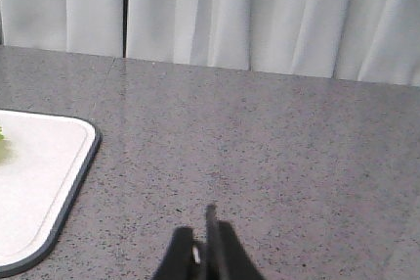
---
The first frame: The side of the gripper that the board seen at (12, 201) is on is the left.
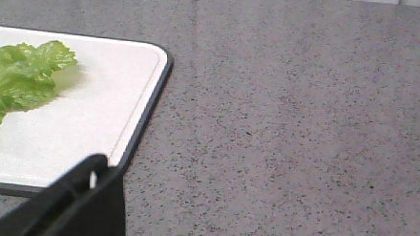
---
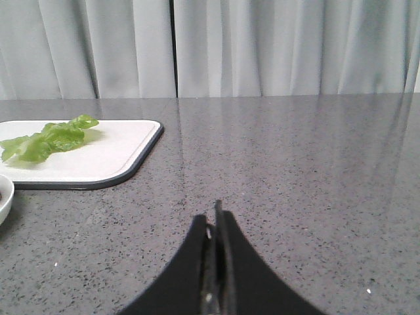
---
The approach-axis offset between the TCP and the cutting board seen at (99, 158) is 29.3 cm.
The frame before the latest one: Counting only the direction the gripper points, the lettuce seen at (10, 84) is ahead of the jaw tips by 32.6 cm.
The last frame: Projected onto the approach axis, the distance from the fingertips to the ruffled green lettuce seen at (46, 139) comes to 33.5 cm.
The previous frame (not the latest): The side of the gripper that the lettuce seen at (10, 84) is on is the left.
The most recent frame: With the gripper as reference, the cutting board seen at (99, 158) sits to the left.
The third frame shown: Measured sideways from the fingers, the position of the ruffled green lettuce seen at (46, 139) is 23.3 cm to the left.
